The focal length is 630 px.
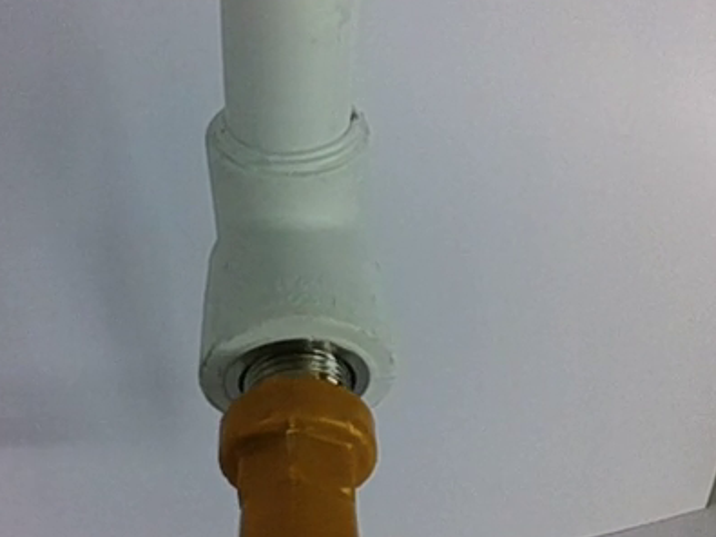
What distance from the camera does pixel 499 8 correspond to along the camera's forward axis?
1.470ft

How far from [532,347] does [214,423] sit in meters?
0.294

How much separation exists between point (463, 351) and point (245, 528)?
475mm

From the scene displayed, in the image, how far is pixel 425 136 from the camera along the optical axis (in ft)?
1.553

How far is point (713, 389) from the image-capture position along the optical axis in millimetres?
625

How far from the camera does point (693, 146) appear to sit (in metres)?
0.518

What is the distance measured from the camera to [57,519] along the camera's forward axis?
1.780 feet

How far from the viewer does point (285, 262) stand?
11.3 cm

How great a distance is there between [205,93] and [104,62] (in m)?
0.079

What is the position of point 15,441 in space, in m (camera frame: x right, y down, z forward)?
(-0.316, 0.163, 0.505)

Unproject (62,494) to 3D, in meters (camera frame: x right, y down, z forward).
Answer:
(-0.283, 0.221, 0.533)

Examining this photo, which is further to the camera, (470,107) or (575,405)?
(575,405)

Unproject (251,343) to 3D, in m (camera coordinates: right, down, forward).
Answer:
(-0.018, 0.013, 0.107)

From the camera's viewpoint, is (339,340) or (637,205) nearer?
(339,340)

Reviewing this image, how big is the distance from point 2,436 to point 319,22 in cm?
55.0

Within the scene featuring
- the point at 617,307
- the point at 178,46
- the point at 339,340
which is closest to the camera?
the point at 339,340

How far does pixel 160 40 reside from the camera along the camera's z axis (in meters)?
0.414

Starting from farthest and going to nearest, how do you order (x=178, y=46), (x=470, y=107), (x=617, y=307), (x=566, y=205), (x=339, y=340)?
1. (x=617, y=307)
2. (x=566, y=205)
3. (x=470, y=107)
4. (x=178, y=46)
5. (x=339, y=340)

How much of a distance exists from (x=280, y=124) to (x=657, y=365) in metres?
0.594

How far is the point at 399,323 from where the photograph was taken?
52.5cm

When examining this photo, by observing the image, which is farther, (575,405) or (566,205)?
(575,405)

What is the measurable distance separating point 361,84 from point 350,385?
371 millimetres

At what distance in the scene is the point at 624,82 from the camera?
48.6cm
